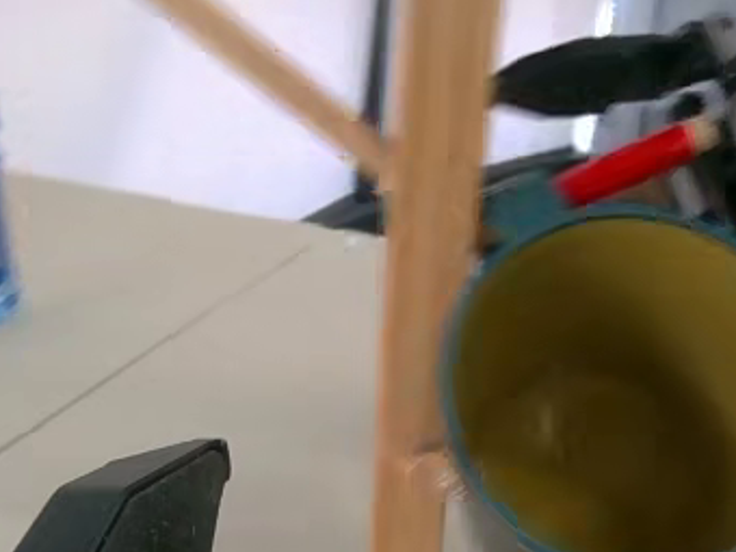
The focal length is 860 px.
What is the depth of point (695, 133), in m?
0.206
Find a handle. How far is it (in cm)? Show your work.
Location: (680, 143)
Edges: (561, 195), (718, 128)
Apparent span = sqrt((718 - 561)**2 + (195 - 128)**2) = 171 px
Physical span ~ 4.1 cm
Distance from the camera = focal length * physical span / apparent span = 860 * 4.1 / 171 = 20.6 cm
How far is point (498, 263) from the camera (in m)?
0.193
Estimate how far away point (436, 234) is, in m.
0.196
